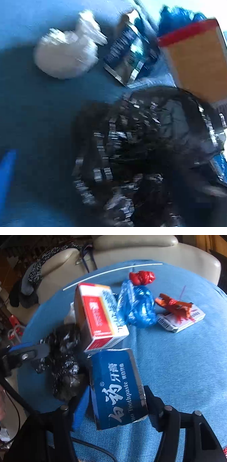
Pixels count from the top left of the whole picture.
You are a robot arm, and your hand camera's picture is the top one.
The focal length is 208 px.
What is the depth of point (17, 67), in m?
0.181
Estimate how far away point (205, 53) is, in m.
0.115
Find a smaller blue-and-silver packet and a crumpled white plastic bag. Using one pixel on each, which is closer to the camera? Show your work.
Smaller blue-and-silver packet: pixel (130, 55), depth ≈ 18.5 cm
Crumpled white plastic bag: pixel (66, 55), depth ≈ 16.1 cm
Depths: 16.1 < 18.5
Closer: crumpled white plastic bag
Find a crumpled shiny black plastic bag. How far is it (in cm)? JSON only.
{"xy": [137, 159], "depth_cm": 10.6}
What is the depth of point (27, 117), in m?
0.161
